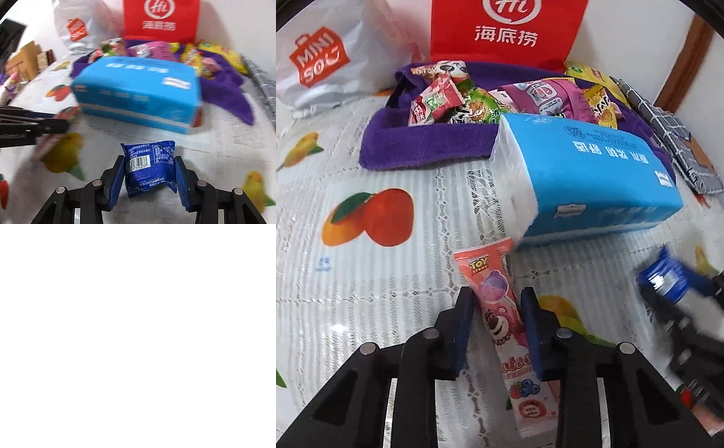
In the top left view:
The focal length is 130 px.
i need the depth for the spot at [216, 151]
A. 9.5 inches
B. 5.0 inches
B

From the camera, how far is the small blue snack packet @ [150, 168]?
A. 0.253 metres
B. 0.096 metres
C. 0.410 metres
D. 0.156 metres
B

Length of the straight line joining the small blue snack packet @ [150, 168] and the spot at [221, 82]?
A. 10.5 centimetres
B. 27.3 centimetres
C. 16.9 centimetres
C

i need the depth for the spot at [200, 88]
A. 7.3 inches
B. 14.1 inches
A

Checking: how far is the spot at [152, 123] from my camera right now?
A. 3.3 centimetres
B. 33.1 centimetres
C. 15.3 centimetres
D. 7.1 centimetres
C

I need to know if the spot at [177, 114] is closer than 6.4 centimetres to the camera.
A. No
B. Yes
A

